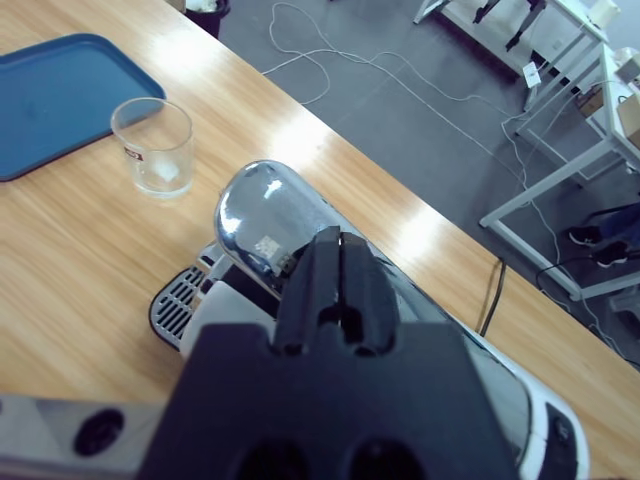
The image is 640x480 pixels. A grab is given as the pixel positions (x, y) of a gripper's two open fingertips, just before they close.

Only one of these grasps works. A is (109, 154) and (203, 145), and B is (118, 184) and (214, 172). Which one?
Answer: A

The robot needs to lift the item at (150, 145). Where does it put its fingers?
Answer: [[104, 142], [202, 142]]

